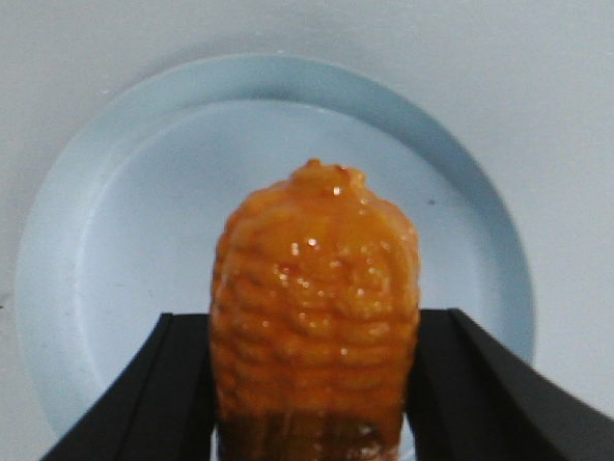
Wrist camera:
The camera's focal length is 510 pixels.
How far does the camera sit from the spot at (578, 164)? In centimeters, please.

19 cm

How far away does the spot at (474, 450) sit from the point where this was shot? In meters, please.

0.08 m

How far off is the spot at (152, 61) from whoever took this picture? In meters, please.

0.19 m

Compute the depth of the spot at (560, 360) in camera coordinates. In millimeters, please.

196 mm

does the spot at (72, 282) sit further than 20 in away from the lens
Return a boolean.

False

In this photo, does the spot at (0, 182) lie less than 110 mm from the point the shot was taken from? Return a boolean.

False

